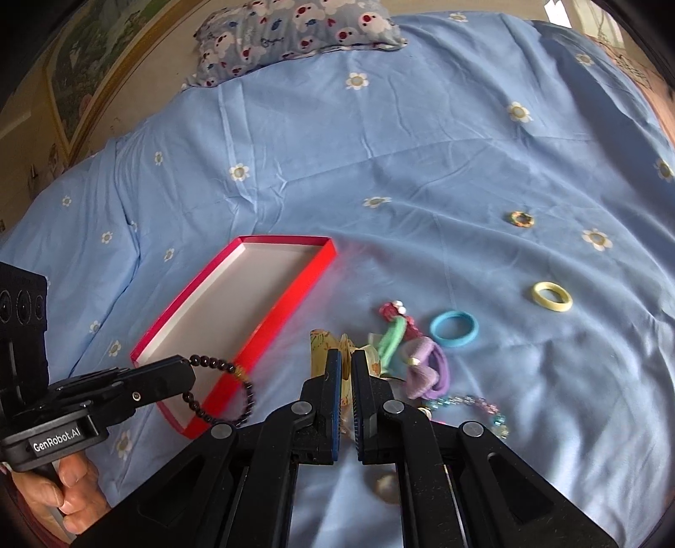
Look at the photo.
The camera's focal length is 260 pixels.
If you measured straight from pixel [450, 385] to pixel [364, 404] with a ruler, what would you get?
(1) 0.11 metres
(2) 0.06 metres
Answer: (1) 0.11 metres
Give me the depth of pixel [516, 391].
(1) 0.14 metres
(2) 0.20 metres
Answer: (1) 0.14 metres
Taking depth into account, what's the distance between pixel [366, 417] and pixel [408, 297]?
(1) 0.18 metres
(2) 0.10 metres
Answer: (1) 0.18 metres
How far away from the viewer does pixel [450, 385] sit?
(1) 0.17 metres
(2) 0.10 metres
(3) 0.28 metres
Answer: (1) 0.17 metres
Guess how far pixel [366, 417] is from the lens.
(1) 0.05 metres
(2) 0.13 metres
(3) 0.08 metres
(4) 0.03 metres
Answer: (3) 0.08 metres
